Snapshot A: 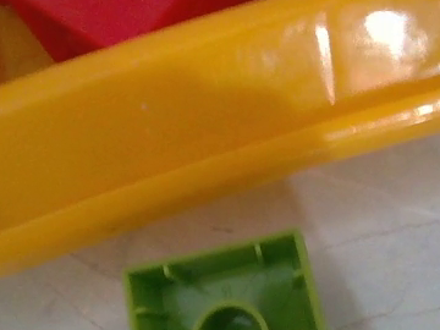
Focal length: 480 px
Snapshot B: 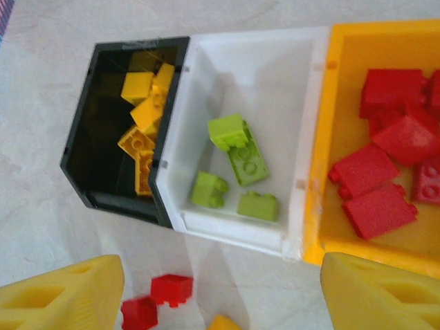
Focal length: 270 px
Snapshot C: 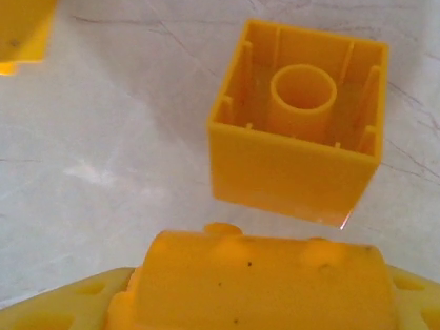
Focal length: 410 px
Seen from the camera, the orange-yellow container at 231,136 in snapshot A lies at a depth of 74 millimeters.
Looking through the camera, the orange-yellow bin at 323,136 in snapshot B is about 188 millimeters away.
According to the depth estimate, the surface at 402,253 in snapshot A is 99 millimeters from the camera.
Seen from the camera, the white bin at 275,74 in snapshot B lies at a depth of 270 millimeters.
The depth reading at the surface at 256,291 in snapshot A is 92 millimeters.
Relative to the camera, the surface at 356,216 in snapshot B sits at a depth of 209 millimeters.
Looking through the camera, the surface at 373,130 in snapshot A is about 76 millimeters away.
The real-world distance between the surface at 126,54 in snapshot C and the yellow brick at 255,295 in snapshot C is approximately 69 millimeters.
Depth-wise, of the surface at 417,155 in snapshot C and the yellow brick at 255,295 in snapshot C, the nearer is the yellow brick at 255,295 in snapshot C.
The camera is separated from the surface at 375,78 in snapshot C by 81 millimeters.
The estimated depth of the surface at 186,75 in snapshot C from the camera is 105 millimeters.
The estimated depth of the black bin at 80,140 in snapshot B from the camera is 285 millimeters.
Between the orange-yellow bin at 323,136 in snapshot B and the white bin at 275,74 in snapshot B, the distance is 109 millimeters.
